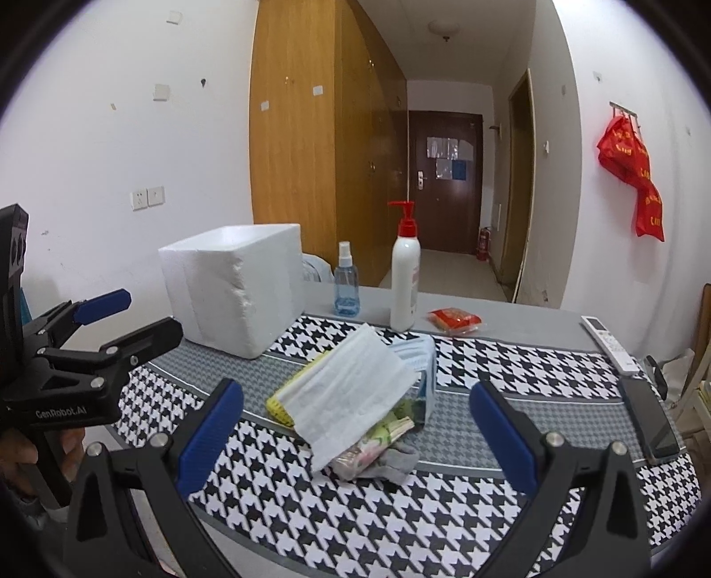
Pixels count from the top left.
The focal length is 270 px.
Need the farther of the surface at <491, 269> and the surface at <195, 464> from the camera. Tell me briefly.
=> I'd go with the surface at <491, 269>.
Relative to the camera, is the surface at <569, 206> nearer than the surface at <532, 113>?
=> yes
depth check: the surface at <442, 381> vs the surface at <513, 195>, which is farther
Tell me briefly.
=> The surface at <513, 195> lies farther out.
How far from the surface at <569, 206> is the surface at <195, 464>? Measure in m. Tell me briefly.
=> About 1.58 m.
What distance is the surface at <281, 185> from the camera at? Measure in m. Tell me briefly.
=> Depth: 1.48 m.
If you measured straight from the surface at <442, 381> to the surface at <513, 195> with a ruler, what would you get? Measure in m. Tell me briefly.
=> They're about 2.65 m apart.
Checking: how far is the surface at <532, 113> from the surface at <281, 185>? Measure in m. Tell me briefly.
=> Approximately 1.89 m.
